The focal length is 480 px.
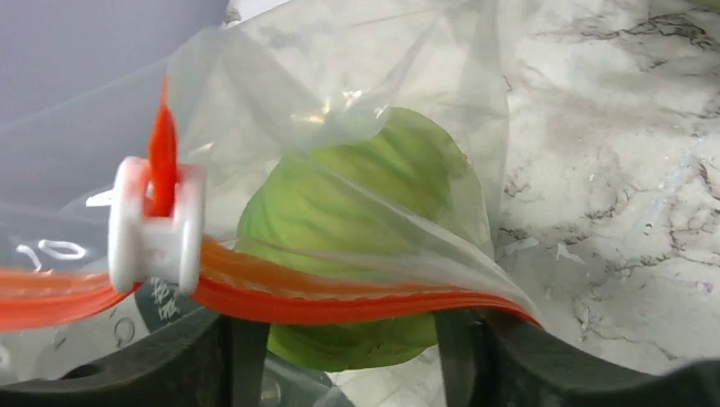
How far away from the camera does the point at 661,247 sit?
0.764 ft

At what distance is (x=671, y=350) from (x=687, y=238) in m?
0.06

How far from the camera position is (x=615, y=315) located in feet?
0.80

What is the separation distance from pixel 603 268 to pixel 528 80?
0.407 ft

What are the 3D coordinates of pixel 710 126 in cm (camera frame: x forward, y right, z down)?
(22.7, 17.1, -3.8)

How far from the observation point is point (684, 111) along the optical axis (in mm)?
236

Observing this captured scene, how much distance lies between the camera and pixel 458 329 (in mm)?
109

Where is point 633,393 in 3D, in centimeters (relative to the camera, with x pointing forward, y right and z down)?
(4.2, 2.5, 1.7)

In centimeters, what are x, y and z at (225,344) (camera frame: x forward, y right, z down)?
(9.9, -2.8, 2.9)

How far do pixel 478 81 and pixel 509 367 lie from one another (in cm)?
27.3

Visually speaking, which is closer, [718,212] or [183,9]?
[718,212]

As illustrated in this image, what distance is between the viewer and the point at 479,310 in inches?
4.08

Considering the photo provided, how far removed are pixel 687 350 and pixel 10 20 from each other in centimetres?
62.6

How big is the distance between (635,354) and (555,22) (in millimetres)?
197

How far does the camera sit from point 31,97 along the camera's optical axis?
0.53m

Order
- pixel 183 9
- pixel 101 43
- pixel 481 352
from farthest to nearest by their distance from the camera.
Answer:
pixel 183 9 > pixel 101 43 > pixel 481 352

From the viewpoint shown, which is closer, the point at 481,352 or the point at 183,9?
the point at 481,352

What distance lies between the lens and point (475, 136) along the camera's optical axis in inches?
12.33

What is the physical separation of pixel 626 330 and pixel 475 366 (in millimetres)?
188

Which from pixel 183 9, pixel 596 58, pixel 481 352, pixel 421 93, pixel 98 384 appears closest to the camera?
pixel 98 384

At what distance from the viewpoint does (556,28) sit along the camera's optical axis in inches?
11.44

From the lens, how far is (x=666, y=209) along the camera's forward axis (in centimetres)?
23.5

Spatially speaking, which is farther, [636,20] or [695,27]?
[636,20]
